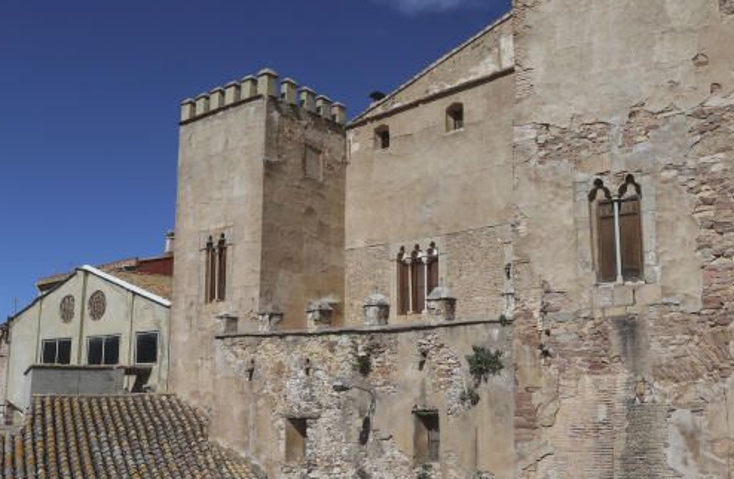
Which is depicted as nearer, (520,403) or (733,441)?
(733,441)

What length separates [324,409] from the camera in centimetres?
1874

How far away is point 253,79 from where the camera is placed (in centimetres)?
2422

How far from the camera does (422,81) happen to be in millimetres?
23328

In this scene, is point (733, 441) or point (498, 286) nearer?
point (733, 441)

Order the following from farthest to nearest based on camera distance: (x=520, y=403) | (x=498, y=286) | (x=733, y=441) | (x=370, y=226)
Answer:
(x=370, y=226)
(x=498, y=286)
(x=520, y=403)
(x=733, y=441)

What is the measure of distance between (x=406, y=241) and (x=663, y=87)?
34.7 feet

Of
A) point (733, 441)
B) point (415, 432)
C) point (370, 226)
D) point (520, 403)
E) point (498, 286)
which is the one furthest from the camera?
point (370, 226)

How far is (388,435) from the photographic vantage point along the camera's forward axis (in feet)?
56.6

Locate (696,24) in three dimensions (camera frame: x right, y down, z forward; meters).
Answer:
(5.98, -3.92, 13.34)

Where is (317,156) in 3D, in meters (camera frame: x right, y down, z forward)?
(-1.45, -2.56, 24.66)

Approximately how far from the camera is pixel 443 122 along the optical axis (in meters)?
22.5

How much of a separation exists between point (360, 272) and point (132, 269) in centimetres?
1308

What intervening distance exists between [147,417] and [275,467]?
14.4 ft

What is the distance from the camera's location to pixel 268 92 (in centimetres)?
2370

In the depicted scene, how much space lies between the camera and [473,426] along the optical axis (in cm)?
1571

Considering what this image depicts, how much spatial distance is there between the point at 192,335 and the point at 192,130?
21.6ft

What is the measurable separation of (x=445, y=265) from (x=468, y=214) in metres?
1.59

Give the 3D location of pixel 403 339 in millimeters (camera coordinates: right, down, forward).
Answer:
(863, 2293, 17360)

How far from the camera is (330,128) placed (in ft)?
83.0

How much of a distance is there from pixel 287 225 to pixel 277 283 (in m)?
1.80

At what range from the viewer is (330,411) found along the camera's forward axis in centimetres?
1861

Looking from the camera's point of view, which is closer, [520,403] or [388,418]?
[520,403]
